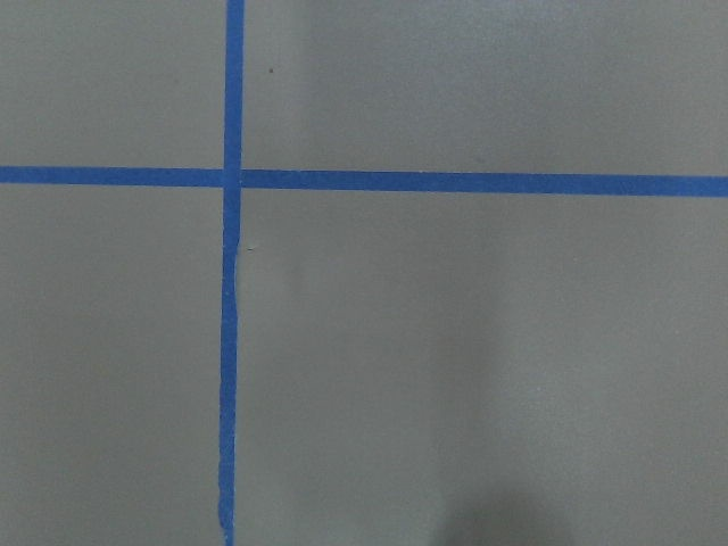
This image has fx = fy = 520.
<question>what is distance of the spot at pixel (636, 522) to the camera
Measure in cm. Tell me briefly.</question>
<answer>Seen from the camera, the spot at pixel (636, 522) lies at a depth of 27.4 centimetres.</answer>
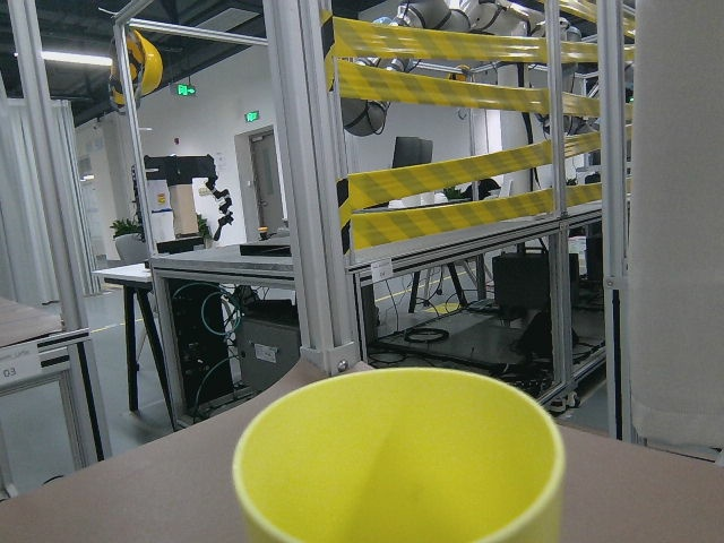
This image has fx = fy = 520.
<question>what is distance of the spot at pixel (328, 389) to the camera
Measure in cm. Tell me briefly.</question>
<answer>Seen from the camera, the spot at pixel (328, 389) lies at a depth of 15.0 centimetres.</answer>
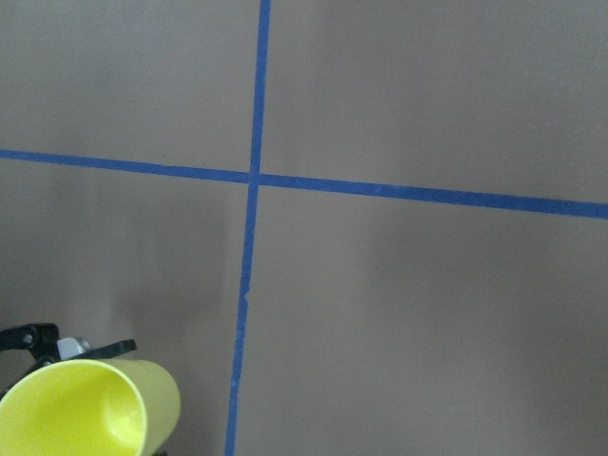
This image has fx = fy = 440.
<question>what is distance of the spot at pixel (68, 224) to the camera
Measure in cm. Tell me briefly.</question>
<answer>Seen from the camera, the spot at pixel (68, 224) lies at a depth of 47.2 centimetres.</answer>
